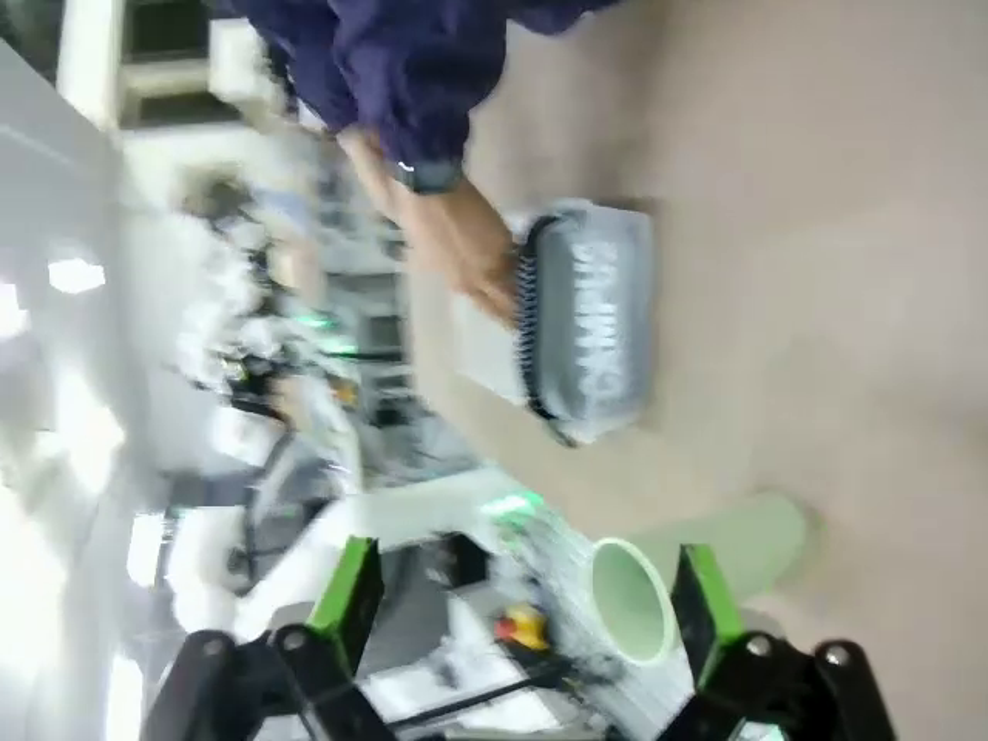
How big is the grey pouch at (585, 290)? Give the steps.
Actual span ≈ 20.9 cm
Edge pixels: (585, 204), (585, 440)
Span in pixels = 440 - 204 = 236 px
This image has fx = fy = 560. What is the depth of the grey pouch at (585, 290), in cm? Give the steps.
Distance from the camera = focal length × actual span / span in pixels = 560 × 20.9 / 236 = 49.6 cm
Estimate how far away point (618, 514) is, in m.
0.59
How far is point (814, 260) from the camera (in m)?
0.33
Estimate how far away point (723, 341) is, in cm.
42.4
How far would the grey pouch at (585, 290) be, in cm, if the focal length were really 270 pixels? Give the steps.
Distance from the camera = focal length × actual span / span in pixels = 270 × 20.9 / 236 = 23.9 cm
